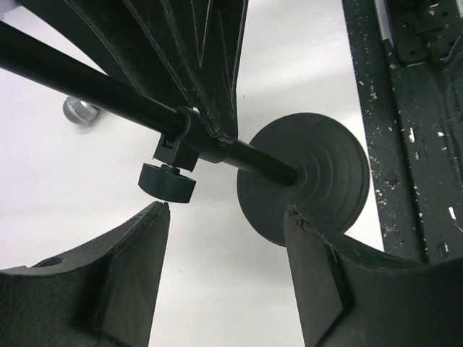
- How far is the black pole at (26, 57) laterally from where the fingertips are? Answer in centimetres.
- 5.3 cm left
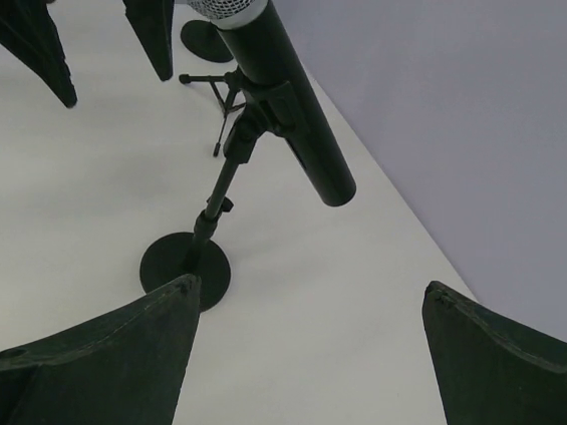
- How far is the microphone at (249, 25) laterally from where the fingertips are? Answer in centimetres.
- 3.4 cm left
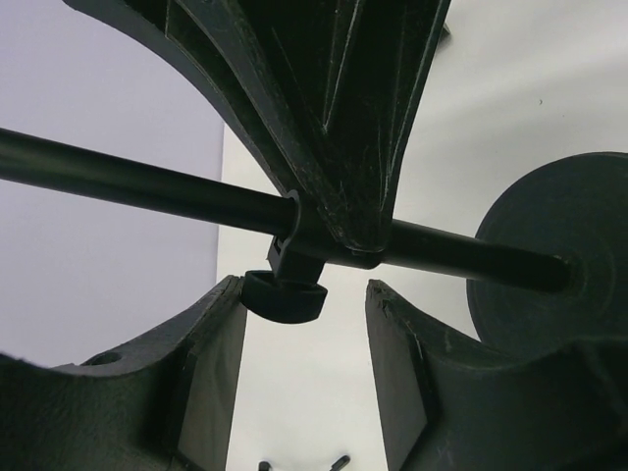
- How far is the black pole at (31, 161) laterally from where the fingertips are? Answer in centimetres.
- 6.4 cm left
